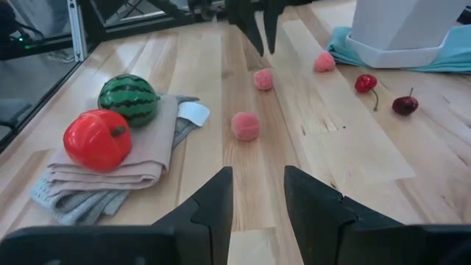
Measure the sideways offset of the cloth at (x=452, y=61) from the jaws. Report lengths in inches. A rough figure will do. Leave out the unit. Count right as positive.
10

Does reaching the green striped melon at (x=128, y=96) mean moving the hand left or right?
left

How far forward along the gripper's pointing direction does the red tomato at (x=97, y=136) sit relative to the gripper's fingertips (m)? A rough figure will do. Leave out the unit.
0.10

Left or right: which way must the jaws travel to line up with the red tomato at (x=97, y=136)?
left

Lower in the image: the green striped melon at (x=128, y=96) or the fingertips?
The fingertips.

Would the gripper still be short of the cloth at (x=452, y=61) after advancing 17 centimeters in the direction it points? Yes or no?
Yes.

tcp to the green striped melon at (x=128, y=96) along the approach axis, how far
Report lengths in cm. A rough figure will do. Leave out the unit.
15

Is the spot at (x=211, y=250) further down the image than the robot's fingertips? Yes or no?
Yes.

